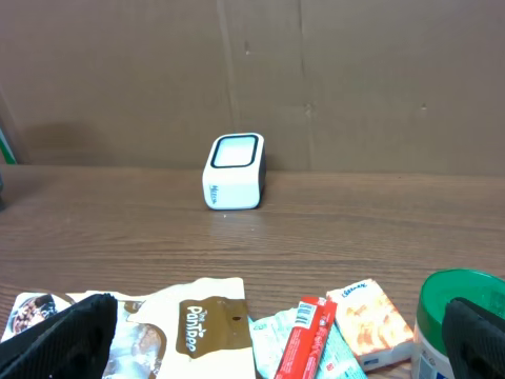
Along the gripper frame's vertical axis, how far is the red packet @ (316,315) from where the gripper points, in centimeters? The gripper should go 14.8 cm down.
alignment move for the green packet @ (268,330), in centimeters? That's 1.2 cm left and 16.3 cm down.
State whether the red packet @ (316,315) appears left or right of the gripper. right
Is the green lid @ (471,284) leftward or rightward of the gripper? Confirmed: right.
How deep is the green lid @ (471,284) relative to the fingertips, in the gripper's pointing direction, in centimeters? Roughly 11.2 cm.
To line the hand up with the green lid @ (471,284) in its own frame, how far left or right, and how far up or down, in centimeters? You'd move 12.9 cm right and 8.5 cm down.
